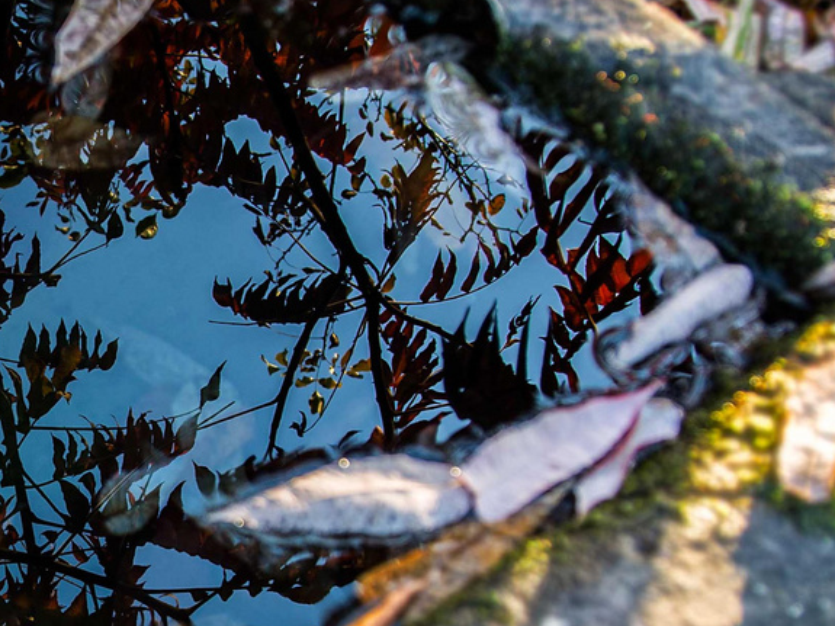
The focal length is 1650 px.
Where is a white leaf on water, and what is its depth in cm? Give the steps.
Location: (353, 503)
Edge pixels: (204, 517), (468, 490)
Apparent span = sqrt((468 - 204)^2 + (517 - 490)^2) = 265 px
Actual span: about 10.1 cm
Depth = focal length * actual span / apparent span = 1650 * 10.1 / 265 = 62.9 cm
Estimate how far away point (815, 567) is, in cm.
54.2
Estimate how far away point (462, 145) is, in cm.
74.6
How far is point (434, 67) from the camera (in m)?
0.74
